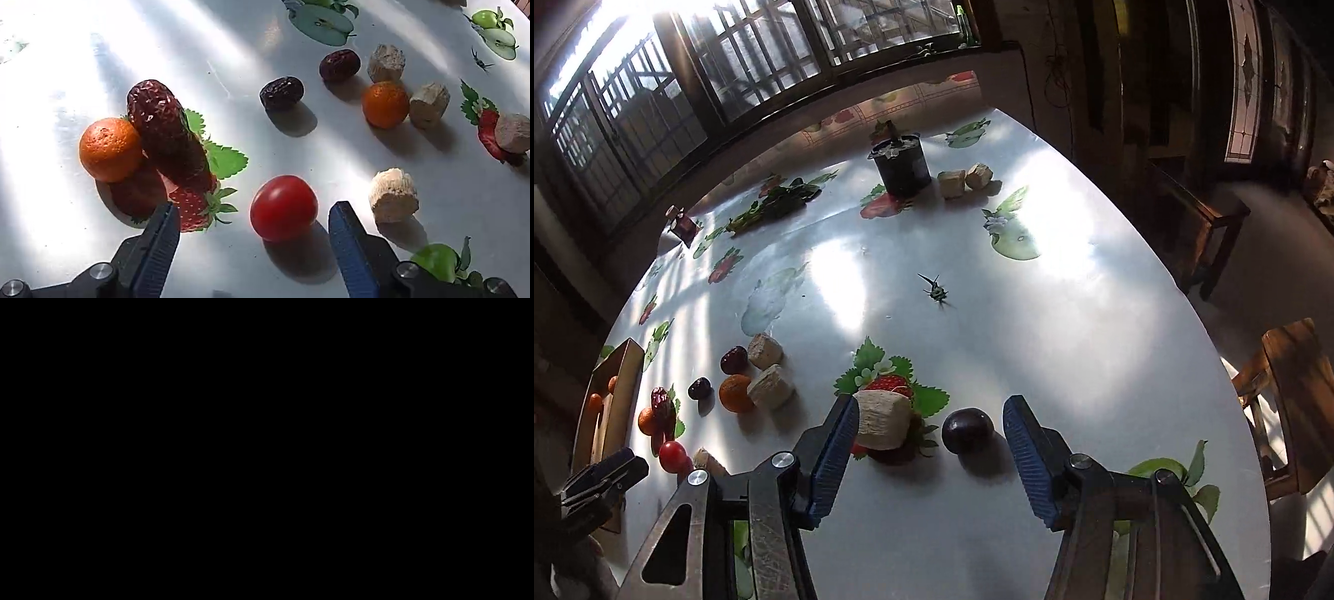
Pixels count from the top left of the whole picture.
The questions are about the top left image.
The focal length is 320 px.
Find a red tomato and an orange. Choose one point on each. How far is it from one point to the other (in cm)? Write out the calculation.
Red tomato: pixel (284, 207), depth ≈ 13.4 cm
Orange: pixel (110, 149), depth ≈ 13.8 cm
Gap in the image plane ≈ 8.4 cm
Depth gap = 13.8 − 13.4 = 0.4 cm
Total distance = √(gap in the image plane² + depth gap²) = √(8.4² + 0.4²) = 8.4 cm
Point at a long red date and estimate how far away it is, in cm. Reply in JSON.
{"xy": [165, 133], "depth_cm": 15.3}
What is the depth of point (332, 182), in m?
0.173
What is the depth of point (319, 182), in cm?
17.2
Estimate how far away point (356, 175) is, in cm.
17.8
